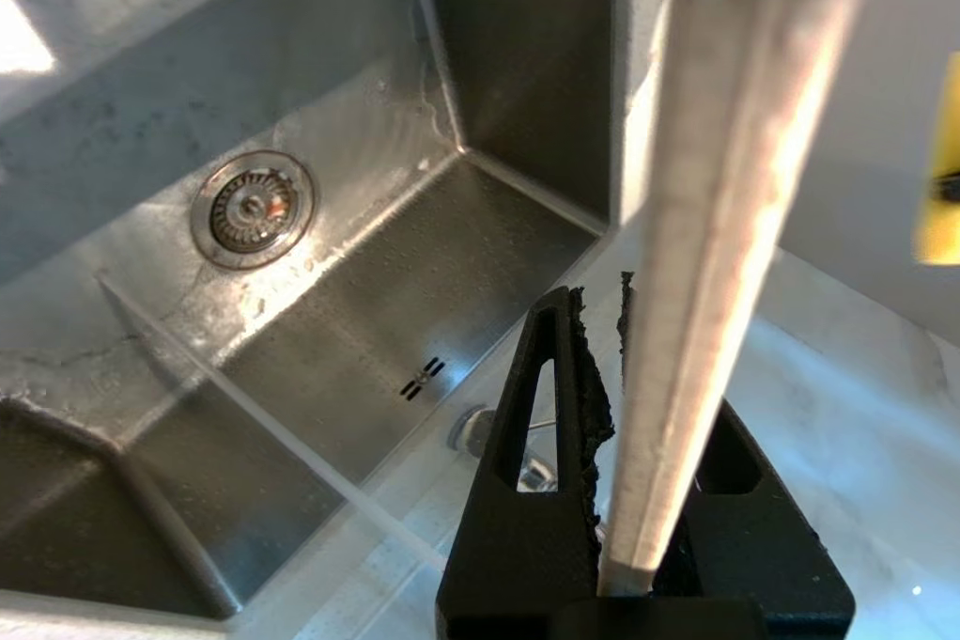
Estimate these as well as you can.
Considering only horizontal position, should the drain at (252, 206) be moved right or left to be centred in the frame?
Answer: right
From what you can see, is the drain at (252, 206) narrow enough to fit between fingers opened to 20 cm? Yes or no?
Answer: yes
